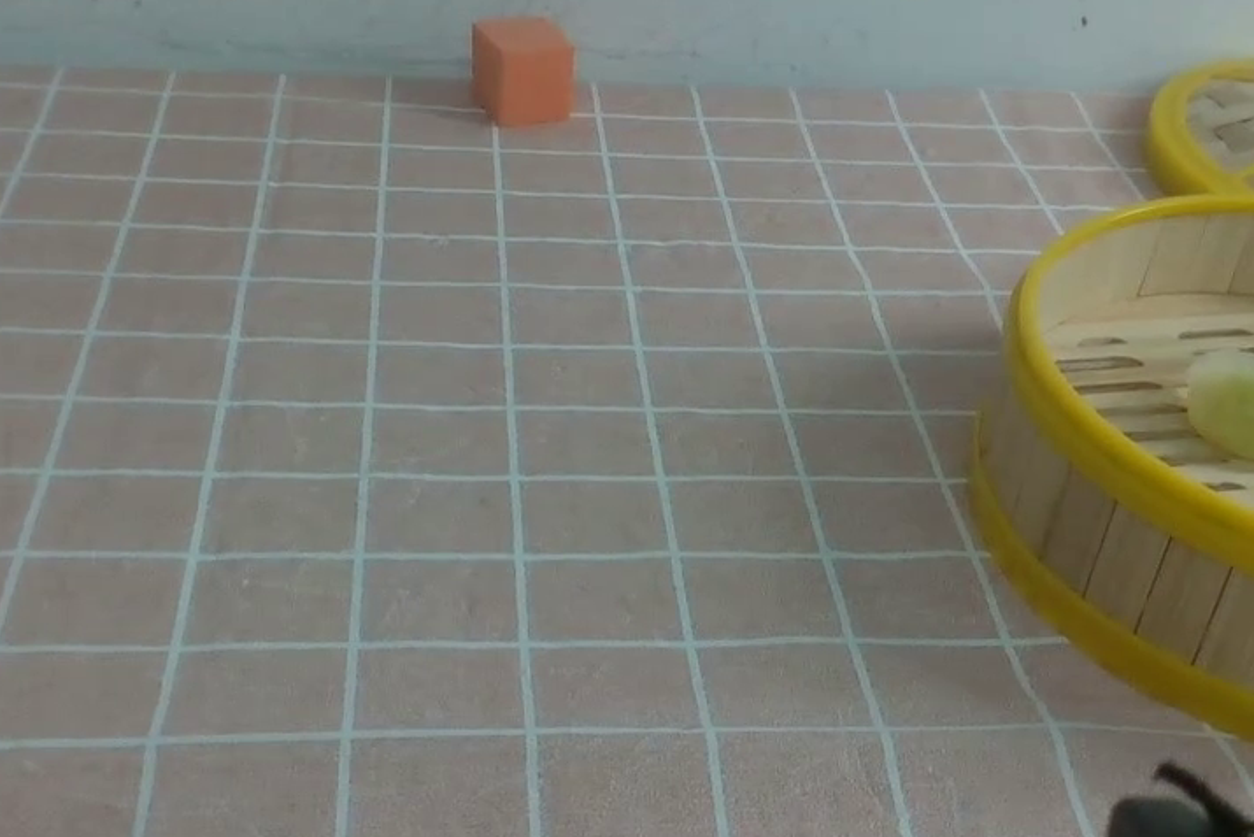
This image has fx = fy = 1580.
### How wide is the orange toy near (521,51), so I know how far to open the claw? (Unit: cm) Don't use digits.
four centimetres

### Please report the distance between the lens and the orange toy near (521,51). (Unit: cm) Don't use digits.
sixty-eight centimetres

